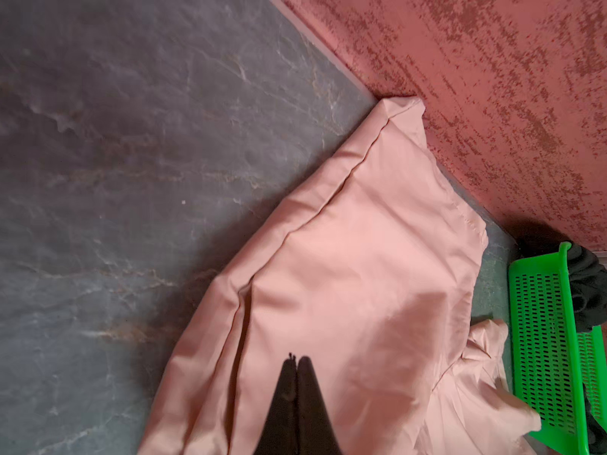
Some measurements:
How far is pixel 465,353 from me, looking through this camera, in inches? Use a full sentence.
Seen from the camera, pixel 465,353 lies at a depth of 14.5 in.
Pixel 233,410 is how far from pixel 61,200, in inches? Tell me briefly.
As the crow flies, pixel 61,200 to pixel 233,410 is 6.2 in.
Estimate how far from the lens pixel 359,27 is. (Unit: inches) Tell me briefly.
By my estimate, pixel 359,27 is 11.7 in from the camera.
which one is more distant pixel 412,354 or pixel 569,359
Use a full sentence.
Measured from the camera, the farther of pixel 412,354 and pixel 569,359 is pixel 569,359.
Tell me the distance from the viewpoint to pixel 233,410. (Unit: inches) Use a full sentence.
From where the picture was taken, pixel 233,410 is about 6.4 in away.
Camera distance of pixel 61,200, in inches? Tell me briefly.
The camera is separated from pixel 61,200 by 5.7 in.
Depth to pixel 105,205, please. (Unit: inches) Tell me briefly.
In camera coordinates, pixel 105,205 has a depth of 6.1 in.
